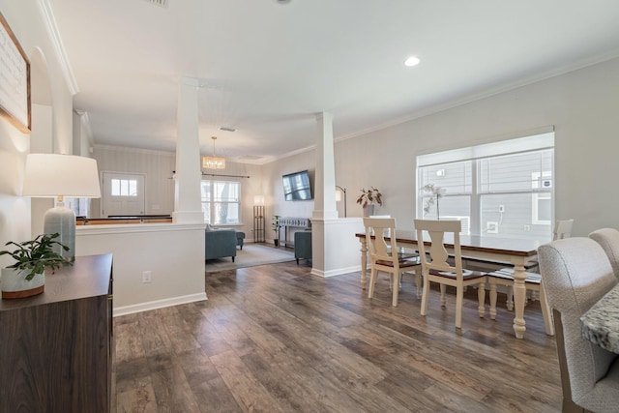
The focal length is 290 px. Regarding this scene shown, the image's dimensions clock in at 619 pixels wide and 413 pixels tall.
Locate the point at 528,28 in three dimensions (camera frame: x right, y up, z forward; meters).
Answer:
(1.89, 1.54, 2.47)

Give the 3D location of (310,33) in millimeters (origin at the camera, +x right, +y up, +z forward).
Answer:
(13, 1537, 2537)

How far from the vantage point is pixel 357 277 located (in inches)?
174

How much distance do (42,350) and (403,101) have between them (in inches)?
172

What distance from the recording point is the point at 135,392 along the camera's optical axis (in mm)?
1703

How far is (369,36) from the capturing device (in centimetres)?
258

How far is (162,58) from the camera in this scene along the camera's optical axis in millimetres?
2938

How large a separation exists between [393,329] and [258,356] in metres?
1.19

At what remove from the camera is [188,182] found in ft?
11.0

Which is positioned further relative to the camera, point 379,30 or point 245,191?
point 245,191

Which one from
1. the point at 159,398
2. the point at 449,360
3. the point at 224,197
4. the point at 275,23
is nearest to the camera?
the point at 159,398

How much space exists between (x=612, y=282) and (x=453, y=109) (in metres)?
3.63

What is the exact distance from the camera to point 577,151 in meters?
3.08

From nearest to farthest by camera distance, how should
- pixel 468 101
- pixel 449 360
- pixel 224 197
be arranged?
pixel 449 360
pixel 468 101
pixel 224 197

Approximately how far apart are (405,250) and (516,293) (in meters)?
2.09

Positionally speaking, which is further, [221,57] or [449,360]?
[221,57]

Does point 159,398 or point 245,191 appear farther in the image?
point 245,191

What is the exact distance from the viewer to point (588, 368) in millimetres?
927

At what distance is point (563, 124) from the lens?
10.4ft

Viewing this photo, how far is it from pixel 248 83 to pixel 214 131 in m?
2.44

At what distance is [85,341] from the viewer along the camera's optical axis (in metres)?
1.10

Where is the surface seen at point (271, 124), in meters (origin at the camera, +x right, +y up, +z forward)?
(-0.71, 1.53, 5.32)

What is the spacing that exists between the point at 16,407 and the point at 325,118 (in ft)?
14.5
